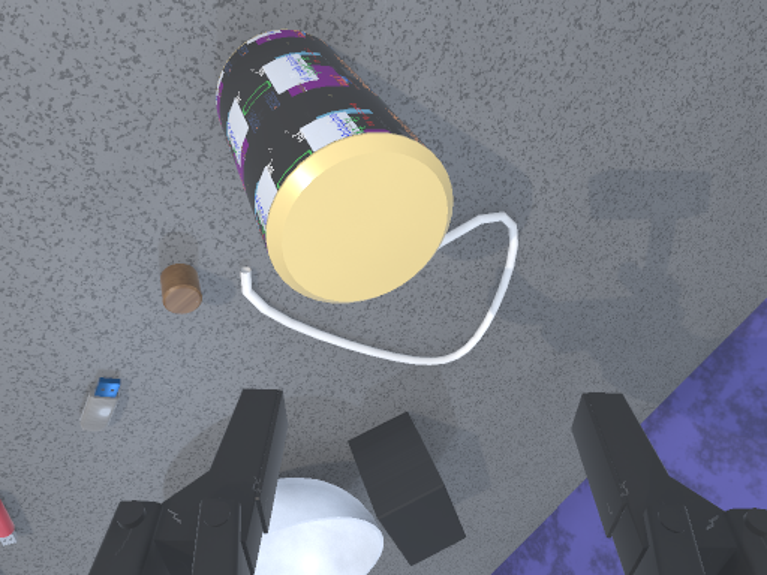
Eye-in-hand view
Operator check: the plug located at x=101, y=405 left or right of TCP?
Left.
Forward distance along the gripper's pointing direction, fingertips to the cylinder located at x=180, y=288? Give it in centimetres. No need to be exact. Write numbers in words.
Fifteen centimetres.
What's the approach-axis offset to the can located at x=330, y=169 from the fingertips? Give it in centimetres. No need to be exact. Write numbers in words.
Seven centimetres.
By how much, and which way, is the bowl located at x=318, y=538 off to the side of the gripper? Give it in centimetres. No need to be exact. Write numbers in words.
Left by seven centimetres.
